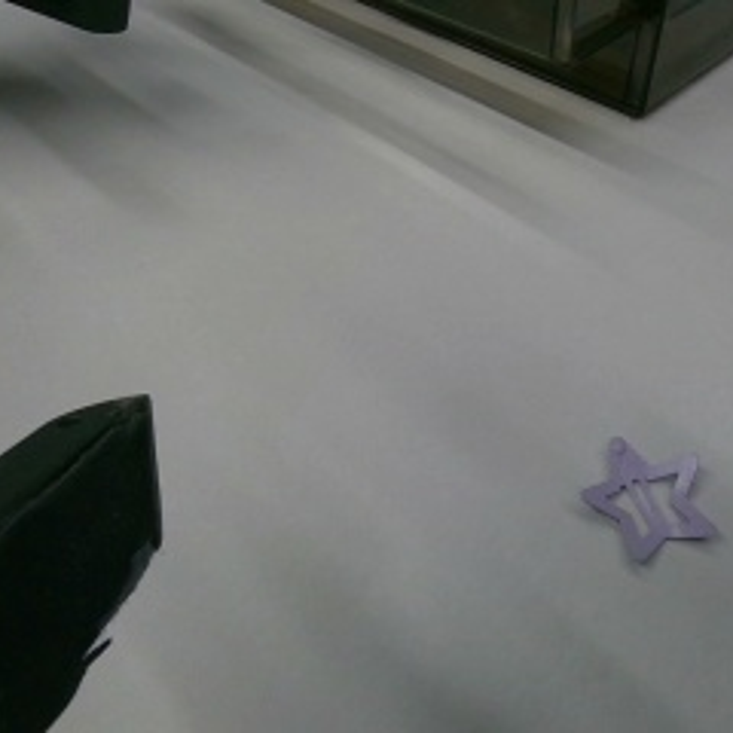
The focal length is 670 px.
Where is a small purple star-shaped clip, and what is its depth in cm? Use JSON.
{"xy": [633, 471], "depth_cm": 15.4}
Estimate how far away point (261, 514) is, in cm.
15.6
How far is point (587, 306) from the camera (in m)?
0.187
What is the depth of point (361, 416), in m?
0.171
